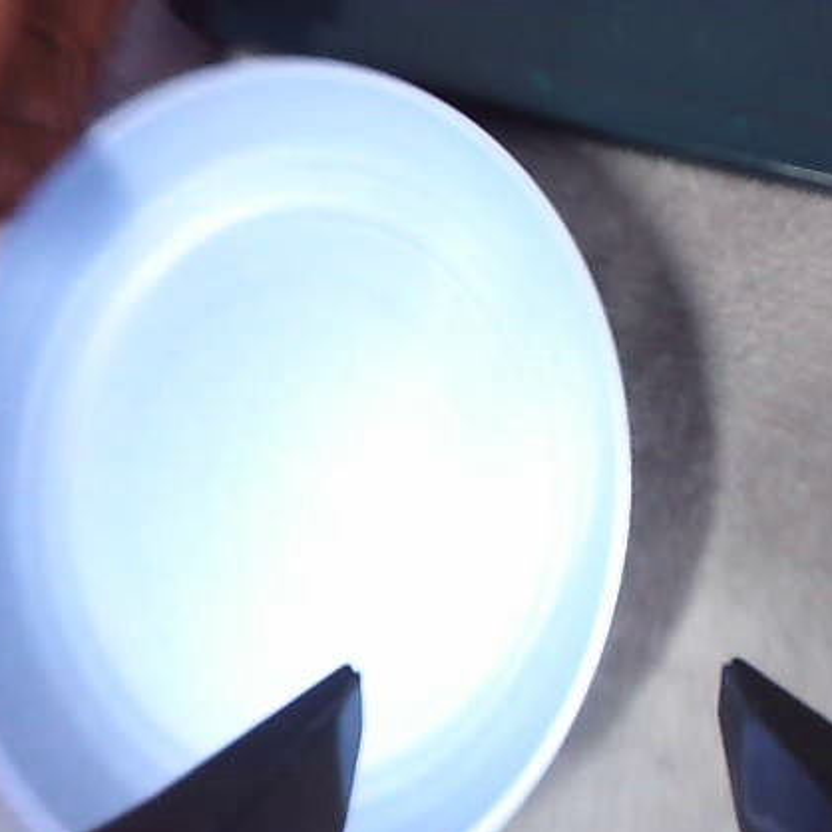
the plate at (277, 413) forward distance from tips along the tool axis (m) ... 0.123
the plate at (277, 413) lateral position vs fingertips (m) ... 0.070 to the left
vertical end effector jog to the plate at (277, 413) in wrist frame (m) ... 0.002 up
